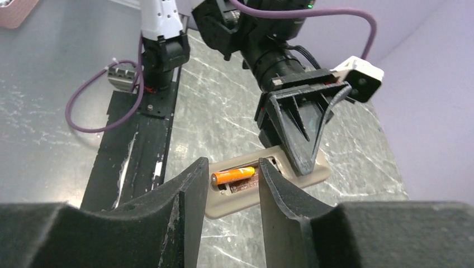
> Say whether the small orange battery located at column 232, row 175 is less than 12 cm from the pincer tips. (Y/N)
Y
